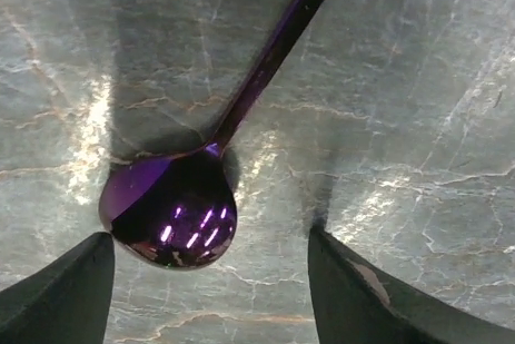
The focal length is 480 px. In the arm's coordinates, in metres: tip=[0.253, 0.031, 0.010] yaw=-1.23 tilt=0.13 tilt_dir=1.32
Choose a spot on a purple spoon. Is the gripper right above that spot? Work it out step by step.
Purple spoon: at (167, 198)
Where the gripper would land: (209, 240)
Gap right in the picture ≈ -0.010 m
Gap up in the picture ≈ 0.027 m
Picture right, in the arm's axes = (cos(yaw), sin(yaw)) = (cos(-1.23), sin(-1.23)) = (0.334, -0.942)
Picture up, in the arm's axes = (-sin(yaw), cos(yaw)) = (0.942, 0.334)
Move = gap right × picture right + gap up × picture up = -0.010 × (0.334, -0.942) + 0.027 × (0.942, 0.334) = (0.022, 0.018) m
Goal = tip + move = (0.253, 0.031) + (0.022, 0.018) = (0.275, 0.049) m
Length of the move = √(0.022² + 0.018²) = 0.028 m
Lined up (within 0.02 m)? 0.028 ≥ 0.02, so no
